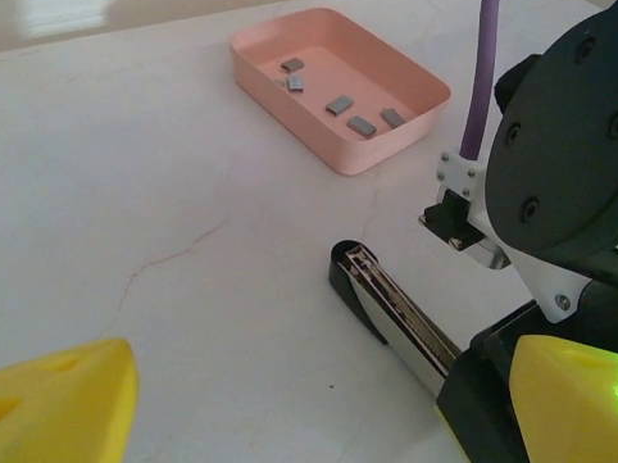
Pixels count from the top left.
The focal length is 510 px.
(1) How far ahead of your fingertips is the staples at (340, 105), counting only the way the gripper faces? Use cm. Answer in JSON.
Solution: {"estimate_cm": 37.8}
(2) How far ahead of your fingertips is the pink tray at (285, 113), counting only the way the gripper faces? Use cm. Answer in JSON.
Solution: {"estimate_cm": 33.9}
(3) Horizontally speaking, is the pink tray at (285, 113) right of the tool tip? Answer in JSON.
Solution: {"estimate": false}
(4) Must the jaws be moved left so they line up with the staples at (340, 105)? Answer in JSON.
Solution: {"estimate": false}
